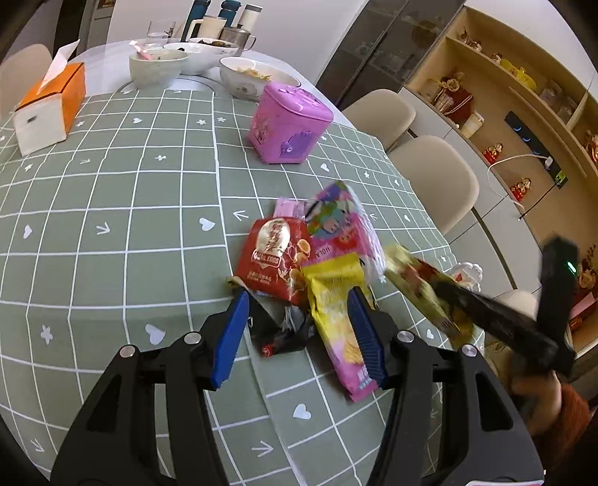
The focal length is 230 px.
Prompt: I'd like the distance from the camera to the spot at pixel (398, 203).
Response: 39.6 cm

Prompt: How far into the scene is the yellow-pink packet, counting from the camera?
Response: 17.2 cm

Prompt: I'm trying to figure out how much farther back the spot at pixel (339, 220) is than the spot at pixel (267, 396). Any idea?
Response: 6.6 cm

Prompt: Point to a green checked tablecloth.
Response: (112, 224)

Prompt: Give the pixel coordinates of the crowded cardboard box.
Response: no crowded cardboard box in view

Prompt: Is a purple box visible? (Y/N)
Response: Y

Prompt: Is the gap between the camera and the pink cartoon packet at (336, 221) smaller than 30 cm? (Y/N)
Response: Y

